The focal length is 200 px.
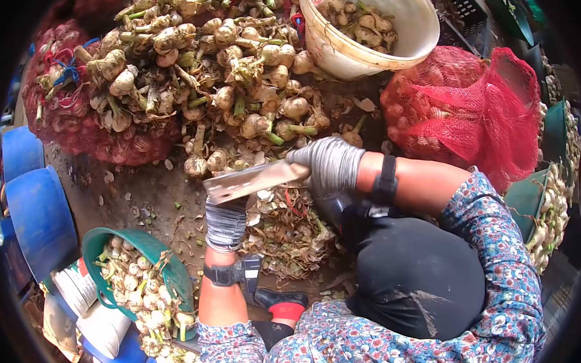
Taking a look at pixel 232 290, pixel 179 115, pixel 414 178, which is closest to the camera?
pixel 414 178

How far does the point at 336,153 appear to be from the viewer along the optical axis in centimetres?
29.3

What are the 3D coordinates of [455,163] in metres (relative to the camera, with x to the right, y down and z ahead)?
(0.354, -0.039, 0.312)

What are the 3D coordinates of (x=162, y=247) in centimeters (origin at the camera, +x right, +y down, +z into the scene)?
(-41.6, 21.2, 51.5)

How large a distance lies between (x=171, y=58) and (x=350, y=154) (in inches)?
14.83

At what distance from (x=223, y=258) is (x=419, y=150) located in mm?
421

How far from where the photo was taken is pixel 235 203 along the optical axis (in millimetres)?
293

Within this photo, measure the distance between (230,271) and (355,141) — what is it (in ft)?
1.276

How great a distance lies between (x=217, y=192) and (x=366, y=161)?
0.219 meters

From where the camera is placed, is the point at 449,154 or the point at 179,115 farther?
the point at 179,115

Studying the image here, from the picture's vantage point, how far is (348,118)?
0.490 m

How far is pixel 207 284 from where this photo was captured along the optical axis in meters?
0.278

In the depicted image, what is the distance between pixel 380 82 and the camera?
0.445m

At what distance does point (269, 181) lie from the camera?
289mm

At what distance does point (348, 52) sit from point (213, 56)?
0.315m

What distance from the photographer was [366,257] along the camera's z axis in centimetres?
25.5

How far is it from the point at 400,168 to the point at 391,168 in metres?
0.015

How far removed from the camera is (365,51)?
233 millimetres

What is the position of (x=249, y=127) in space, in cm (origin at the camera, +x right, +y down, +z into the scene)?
(-9.3, -12.3, 43.2)

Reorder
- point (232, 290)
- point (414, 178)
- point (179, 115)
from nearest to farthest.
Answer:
point (414, 178)
point (232, 290)
point (179, 115)

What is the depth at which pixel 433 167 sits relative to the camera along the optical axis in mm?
237

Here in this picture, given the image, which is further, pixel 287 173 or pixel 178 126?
pixel 178 126

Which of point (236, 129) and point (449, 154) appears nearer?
point (449, 154)
